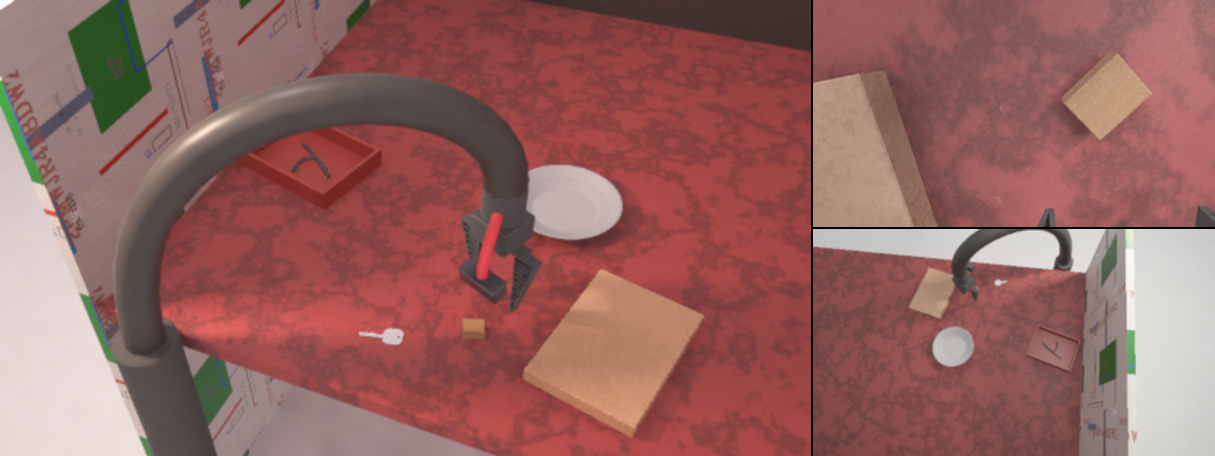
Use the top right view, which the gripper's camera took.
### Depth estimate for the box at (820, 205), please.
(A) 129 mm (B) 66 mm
(A)

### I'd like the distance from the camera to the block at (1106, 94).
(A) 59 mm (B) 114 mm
(B)

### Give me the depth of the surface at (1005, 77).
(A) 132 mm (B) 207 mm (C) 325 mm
(A)

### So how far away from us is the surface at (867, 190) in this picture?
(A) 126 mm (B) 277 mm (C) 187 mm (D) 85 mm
(A)

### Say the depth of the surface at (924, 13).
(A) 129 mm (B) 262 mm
(A)

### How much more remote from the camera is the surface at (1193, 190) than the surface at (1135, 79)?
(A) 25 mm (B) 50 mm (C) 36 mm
(A)

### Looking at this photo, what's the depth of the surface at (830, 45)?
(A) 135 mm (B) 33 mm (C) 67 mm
(A)

